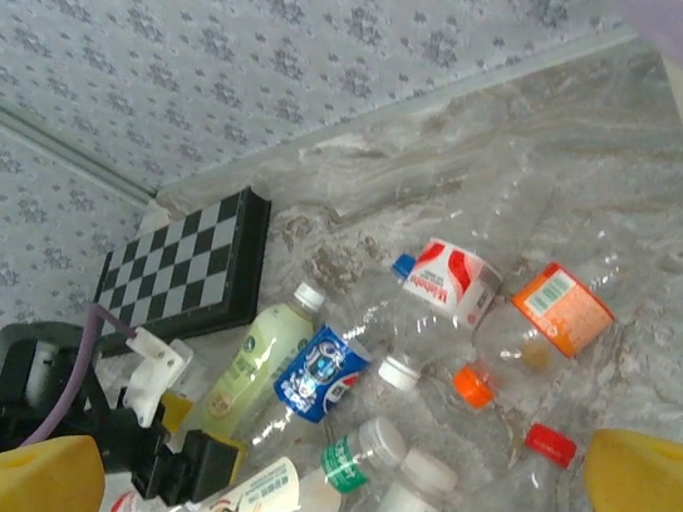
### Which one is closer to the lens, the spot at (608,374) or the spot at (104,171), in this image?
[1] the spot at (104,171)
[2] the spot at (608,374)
[2] the spot at (608,374)

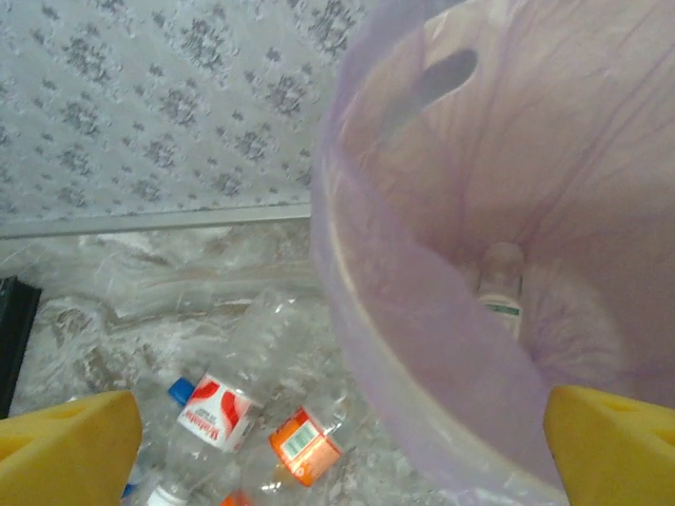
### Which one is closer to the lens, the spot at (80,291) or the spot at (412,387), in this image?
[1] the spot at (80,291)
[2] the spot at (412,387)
[2] the spot at (412,387)

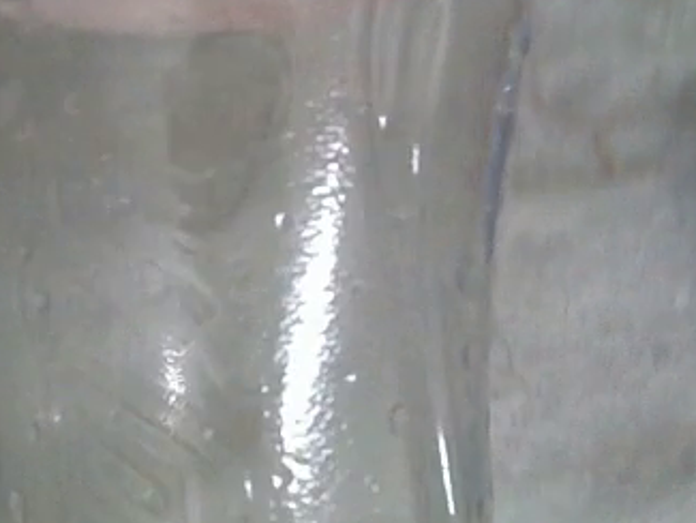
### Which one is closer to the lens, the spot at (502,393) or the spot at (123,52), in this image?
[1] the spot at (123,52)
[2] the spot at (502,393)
[1] the spot at (123,52)

